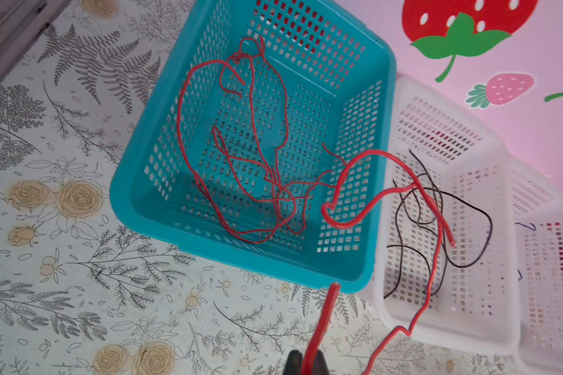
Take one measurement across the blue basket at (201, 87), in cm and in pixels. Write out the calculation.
Actual size ~ 26.1 cm
Opposite edges: (160, 78), (384, 169)
Apparent size = sqrt((384 - 160)**2 + (169 - 78)**2) = 242 px
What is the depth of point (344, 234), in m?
0.344
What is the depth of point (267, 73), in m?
0.416
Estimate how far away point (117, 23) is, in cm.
33.8
